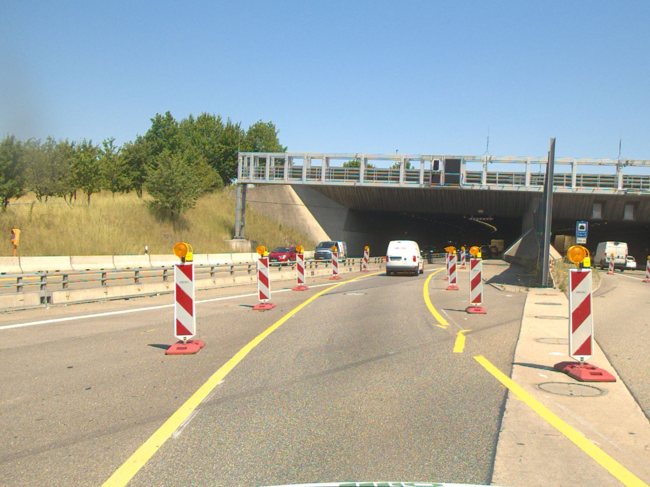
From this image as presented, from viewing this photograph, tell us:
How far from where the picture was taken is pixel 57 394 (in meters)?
6.76

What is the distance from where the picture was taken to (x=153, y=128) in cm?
6928

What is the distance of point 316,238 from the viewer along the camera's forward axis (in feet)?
259

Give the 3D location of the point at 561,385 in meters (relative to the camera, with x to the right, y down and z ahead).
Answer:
(2.83, 1.62, 7.74)

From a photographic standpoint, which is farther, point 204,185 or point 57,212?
point 204,185

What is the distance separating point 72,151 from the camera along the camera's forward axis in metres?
54.1

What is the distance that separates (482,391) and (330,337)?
4417 mm

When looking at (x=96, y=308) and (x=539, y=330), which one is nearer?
(x=539, y=330)

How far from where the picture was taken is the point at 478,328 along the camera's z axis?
1238 cm

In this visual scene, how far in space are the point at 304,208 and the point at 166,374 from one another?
71.9 m

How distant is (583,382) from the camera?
761cm

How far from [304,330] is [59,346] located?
409cm

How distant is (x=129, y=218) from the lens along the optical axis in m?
52.4

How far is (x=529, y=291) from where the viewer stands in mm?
23187

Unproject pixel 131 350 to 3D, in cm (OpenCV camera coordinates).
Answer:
(-284, 149, 979)

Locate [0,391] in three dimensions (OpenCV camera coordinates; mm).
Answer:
(-3339, 1459, 6942)

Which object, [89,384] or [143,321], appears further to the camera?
[143,321]

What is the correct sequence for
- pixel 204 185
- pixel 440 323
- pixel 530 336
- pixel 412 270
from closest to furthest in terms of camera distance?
pixel 530 336 < pixel 440 323 < pixel 412 270 < pixel 204 185

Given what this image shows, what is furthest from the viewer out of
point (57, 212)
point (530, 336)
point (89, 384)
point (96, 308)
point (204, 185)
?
point (204, 185)

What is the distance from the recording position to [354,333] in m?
11.7

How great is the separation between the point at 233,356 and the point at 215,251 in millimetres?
46595

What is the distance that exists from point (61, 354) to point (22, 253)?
3251 centimetres

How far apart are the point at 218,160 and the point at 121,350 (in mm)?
67866
